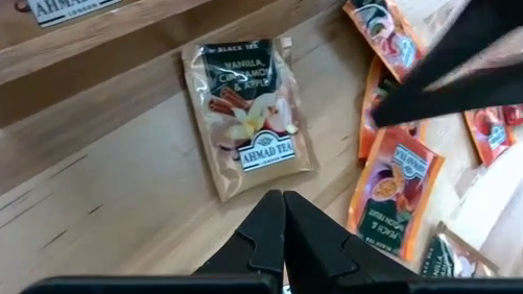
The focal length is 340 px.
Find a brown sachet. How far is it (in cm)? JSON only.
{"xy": [240, 79], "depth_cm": 17.4}
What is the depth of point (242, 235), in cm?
7.3
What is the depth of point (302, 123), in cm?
19.5
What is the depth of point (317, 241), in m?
0.072
